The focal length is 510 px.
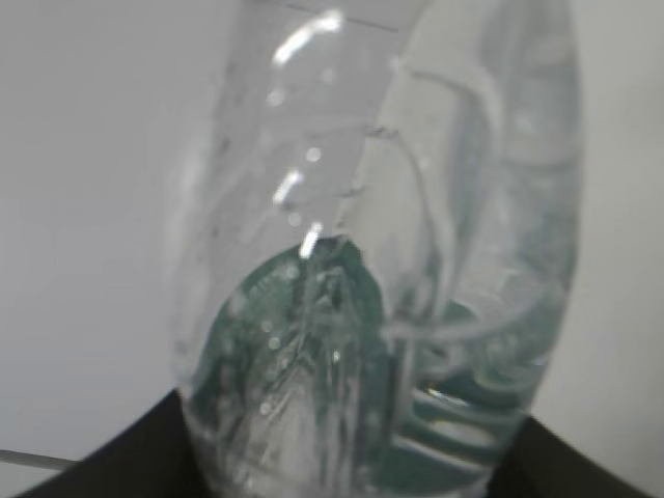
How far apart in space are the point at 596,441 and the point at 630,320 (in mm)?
69

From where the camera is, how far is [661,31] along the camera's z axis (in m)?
0.300

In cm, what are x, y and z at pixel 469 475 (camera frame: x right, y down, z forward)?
(2.4, 4.3, 9.1)

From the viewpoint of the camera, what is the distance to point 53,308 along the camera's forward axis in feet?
1.093

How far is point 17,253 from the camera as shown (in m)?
0.332

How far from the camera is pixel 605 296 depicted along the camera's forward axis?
29.8cm

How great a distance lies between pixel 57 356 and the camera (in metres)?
0.333

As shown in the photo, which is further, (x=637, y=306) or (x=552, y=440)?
(x=637, y=306)

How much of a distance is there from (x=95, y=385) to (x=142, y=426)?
0.291 metres

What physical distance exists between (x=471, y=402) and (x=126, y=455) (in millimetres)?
58

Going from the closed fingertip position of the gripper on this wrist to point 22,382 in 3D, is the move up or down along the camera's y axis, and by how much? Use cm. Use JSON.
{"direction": "down", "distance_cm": 6.1}

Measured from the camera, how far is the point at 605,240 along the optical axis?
0.309 meters

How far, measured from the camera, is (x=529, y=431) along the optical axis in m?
0.083

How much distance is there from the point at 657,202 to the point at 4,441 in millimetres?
413

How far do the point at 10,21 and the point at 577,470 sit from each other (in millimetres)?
389

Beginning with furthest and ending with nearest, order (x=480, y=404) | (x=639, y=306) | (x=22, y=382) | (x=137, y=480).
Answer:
(x=22, y=382)
(x=639, y=306)
(x=480, y=404)
(x=137, y=480)

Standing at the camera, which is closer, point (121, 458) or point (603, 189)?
point (121, 458)

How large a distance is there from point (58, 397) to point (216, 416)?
29.4cm

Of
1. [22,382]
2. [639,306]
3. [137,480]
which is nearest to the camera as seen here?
[137,480]

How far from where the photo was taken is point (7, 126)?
0.333m

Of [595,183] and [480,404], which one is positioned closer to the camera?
[480,404]

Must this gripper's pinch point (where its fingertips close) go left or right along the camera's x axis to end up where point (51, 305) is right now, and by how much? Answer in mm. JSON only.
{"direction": "left", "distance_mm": 184}

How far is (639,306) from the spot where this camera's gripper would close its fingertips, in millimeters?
220

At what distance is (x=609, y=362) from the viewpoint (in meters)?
0.284

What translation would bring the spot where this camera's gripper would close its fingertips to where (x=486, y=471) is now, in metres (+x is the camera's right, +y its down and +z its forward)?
(0.022, 0.003, -0.038)

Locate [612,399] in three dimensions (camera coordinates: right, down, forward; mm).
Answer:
(150, 90, 276)

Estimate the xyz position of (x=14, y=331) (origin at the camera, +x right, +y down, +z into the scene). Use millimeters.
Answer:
(-204, 64, 330)
